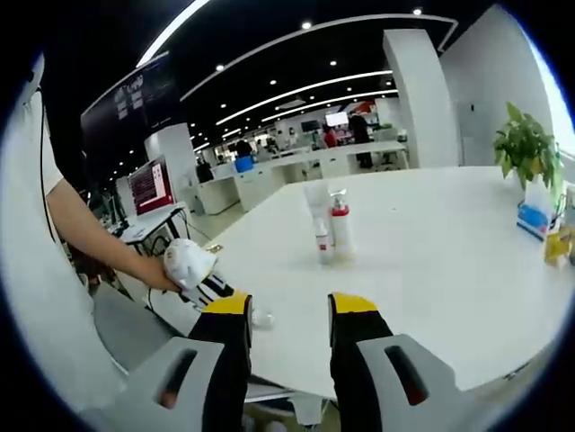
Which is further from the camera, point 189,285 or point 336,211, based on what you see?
point 336,211

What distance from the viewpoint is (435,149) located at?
6.783ft

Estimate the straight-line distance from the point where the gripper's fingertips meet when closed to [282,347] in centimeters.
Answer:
22.1

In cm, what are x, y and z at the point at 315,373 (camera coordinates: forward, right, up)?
(20.3, 3.9, -23.6)

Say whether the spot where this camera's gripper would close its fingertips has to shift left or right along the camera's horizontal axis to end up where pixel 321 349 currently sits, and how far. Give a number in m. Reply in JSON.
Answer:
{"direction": "right", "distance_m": 0.040}

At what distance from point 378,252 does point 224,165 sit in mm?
3545

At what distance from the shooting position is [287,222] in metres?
0.78

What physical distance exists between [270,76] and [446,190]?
4327mm

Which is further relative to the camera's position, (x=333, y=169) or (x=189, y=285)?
(x=333, y=169)

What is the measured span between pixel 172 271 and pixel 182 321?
21.9 centimetres

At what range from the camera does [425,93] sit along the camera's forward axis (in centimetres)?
178.2

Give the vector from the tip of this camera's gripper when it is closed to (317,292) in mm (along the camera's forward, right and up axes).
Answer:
(247, 49, -115)

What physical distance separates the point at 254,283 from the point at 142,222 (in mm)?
605

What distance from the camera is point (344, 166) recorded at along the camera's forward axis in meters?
2.40

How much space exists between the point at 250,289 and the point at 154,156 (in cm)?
518.7

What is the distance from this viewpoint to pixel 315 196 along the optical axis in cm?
41.5

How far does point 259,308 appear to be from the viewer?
0.37m

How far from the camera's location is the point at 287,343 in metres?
0.27

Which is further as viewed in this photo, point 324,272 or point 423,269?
point 324,272

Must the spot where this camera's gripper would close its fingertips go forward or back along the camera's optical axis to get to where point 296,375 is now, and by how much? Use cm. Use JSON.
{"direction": "forward", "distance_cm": 7.8}

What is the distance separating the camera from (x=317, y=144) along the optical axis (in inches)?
191.13

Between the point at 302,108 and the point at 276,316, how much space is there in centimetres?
566.5

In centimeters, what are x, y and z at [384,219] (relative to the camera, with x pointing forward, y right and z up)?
(58.4, 31.9, -2.3)

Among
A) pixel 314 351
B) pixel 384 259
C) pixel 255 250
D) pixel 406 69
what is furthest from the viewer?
pixel 406 69

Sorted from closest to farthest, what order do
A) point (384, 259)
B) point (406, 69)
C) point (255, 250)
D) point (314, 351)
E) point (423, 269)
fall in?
point (314, 351), point (423, 269), point (384, 259), point (255, 250), point (406, 69)

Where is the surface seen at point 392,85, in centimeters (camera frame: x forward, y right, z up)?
(405.4, 303.6, 374.3)

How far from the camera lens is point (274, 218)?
33.62 inches
